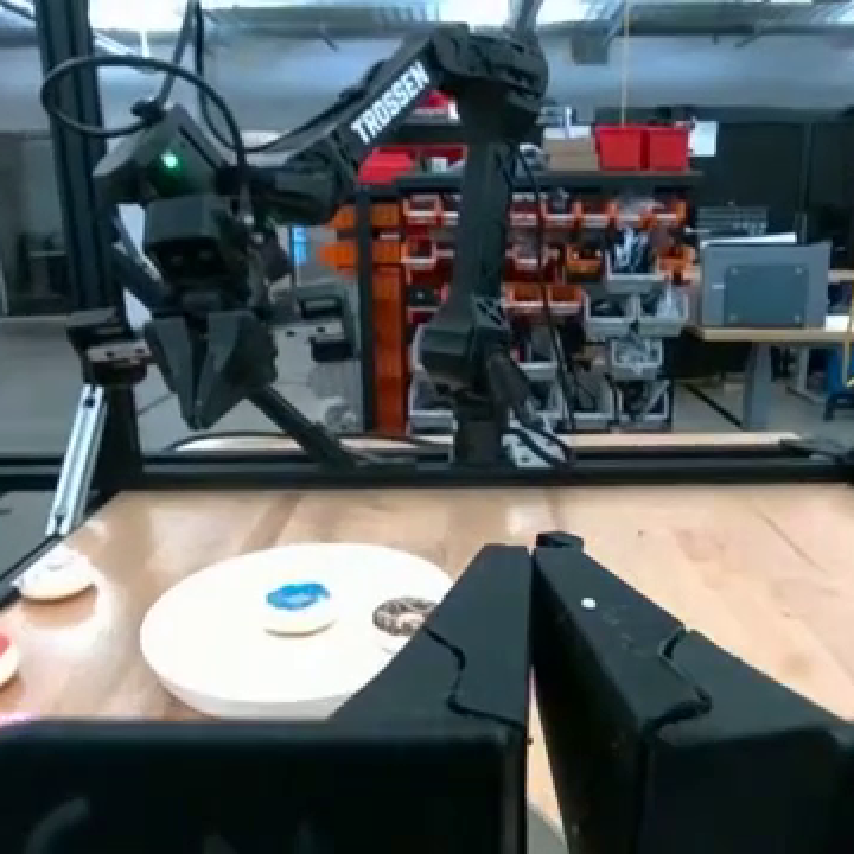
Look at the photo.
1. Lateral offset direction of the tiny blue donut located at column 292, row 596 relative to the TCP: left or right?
Left.
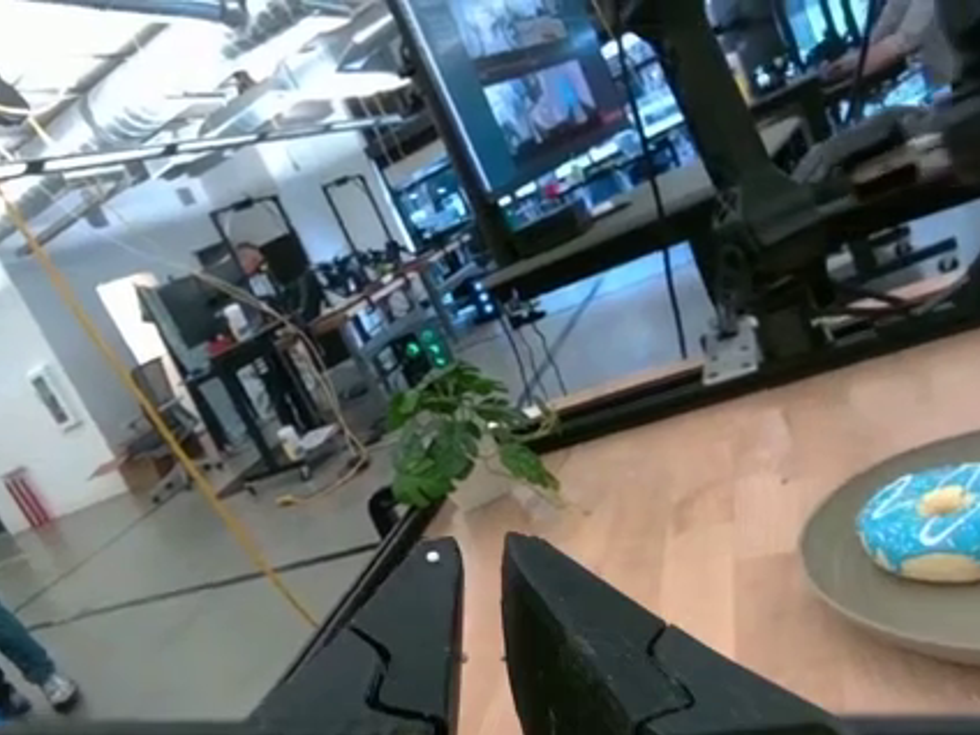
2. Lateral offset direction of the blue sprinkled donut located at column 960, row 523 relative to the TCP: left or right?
Right.
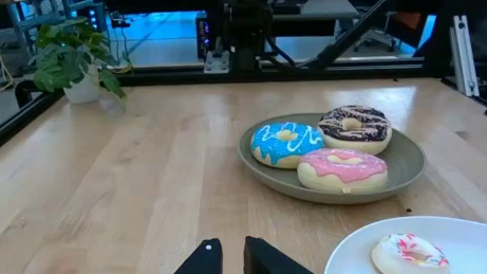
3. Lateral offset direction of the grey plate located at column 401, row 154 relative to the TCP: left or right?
Right.
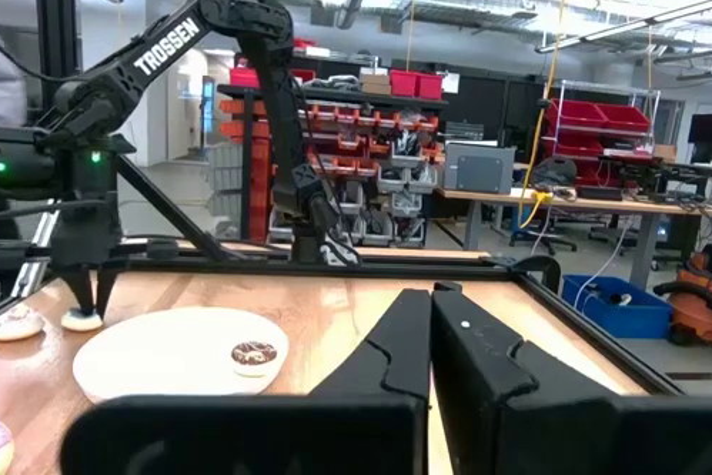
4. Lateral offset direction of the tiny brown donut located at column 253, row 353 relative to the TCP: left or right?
Left.
